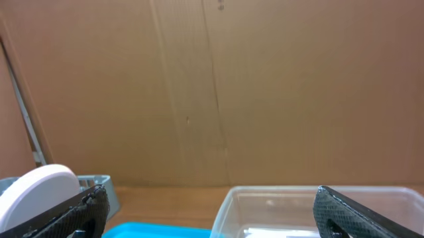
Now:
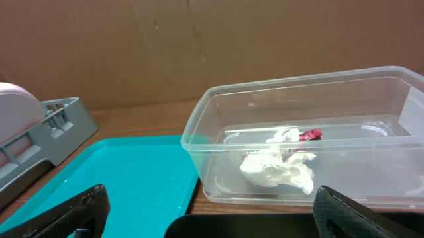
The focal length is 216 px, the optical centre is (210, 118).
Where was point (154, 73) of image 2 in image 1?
[179, 159]
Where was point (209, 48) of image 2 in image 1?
[232, 143]
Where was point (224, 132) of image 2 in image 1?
[244, 232]
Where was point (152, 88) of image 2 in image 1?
[175, 171]
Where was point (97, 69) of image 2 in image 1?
[130, 149]
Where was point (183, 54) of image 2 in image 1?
[208, 145]
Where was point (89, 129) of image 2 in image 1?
[112, 209]
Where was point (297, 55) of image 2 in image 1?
[312, 156]
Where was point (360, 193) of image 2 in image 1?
out of view
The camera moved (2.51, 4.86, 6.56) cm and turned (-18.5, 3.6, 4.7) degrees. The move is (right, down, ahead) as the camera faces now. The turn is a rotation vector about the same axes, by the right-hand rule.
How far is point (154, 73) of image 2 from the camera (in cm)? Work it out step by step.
In image 1: (179, 159)
Lens distortion: small
Without the rotation = (179, 159) rotated by (18.5, -3.6, -4.7) degrees = (166, 92)
Shift in y = 92 - 73 = 19 px
Pixels from centre = 92 - 118 = -26 px
Depth = (focal length * move down - pixels from centre * move ahead) / shift = (216 * 4.86 - (-26) * 6.56) / 19 = (1049.76 - (-170.56)) / 19 = 1220.32 / 19 = 64.2 cm
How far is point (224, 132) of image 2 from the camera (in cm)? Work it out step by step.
In image 1: (244, 232)
Lens distortion: small
Without the rotation = (244, 232) rotated by (18.5, -3.6, -4.7) degrees = (233, 151)
Shift in y = 151 - 132 = 19 px
Pixels from centre = 151 - 118 = 33 px
Depth = (focal length * move down - pixels from centre * move ahead) / shift = (216 * 4.86 - 33 * 6.56) / 19 = (1049.76 - 216.48) / 19 = 833.28 / 19 = 43.9 cm
